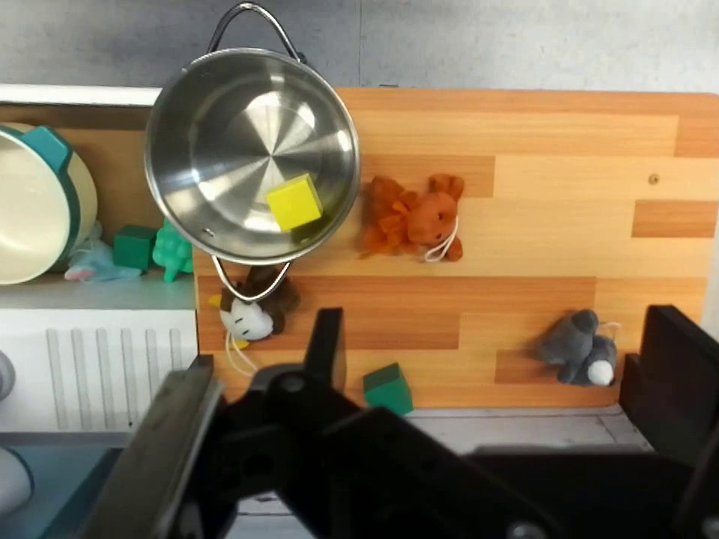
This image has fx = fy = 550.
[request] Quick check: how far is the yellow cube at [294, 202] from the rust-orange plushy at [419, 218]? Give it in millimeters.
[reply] 88
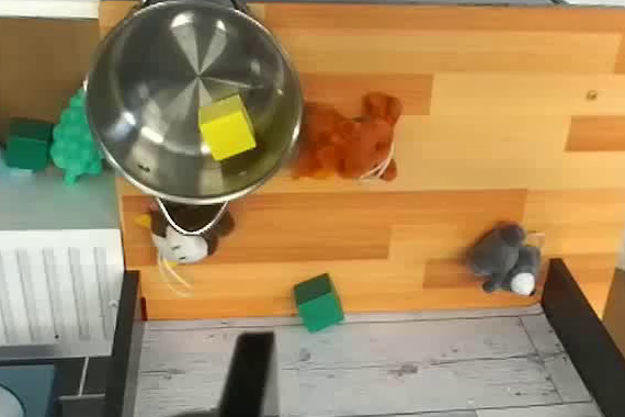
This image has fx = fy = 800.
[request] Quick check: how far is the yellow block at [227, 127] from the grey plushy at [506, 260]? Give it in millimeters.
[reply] 239
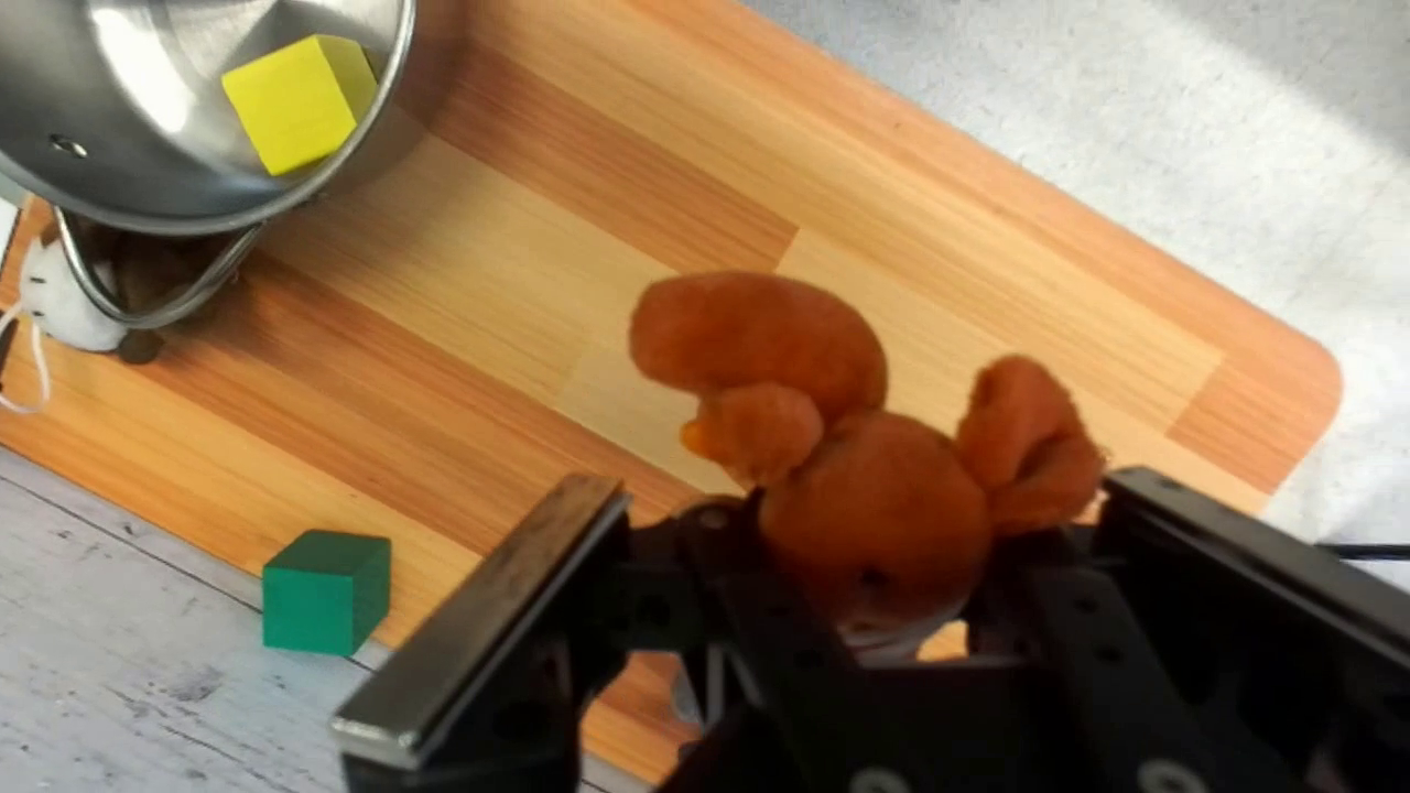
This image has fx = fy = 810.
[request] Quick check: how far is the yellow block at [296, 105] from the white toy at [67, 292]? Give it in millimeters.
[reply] 86
